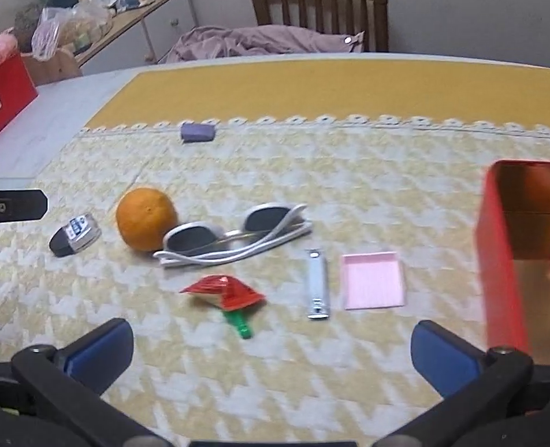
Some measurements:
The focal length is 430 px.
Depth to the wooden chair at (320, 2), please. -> 111.0 cm
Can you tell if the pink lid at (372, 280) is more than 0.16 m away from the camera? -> yes
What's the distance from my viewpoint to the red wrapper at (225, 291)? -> 29.7 cm
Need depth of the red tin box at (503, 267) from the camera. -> 22.4 cm
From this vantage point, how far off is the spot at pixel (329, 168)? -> 41.0 cm
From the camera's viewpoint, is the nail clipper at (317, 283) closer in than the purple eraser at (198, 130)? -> yes
